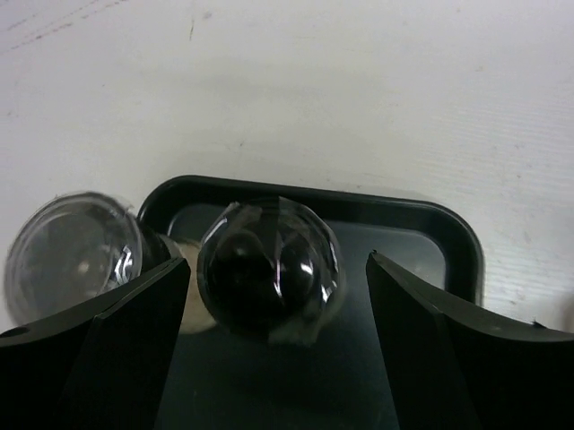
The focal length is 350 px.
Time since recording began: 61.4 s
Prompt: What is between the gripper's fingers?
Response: a clear, round, glass-like object

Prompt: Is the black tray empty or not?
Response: The black tray is not empty.

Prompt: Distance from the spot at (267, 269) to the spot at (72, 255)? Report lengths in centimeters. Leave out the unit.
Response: 7.8

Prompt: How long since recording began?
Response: 61.4 s

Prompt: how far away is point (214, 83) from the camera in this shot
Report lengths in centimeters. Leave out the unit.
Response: 31.2

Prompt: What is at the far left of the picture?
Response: a clear, round container

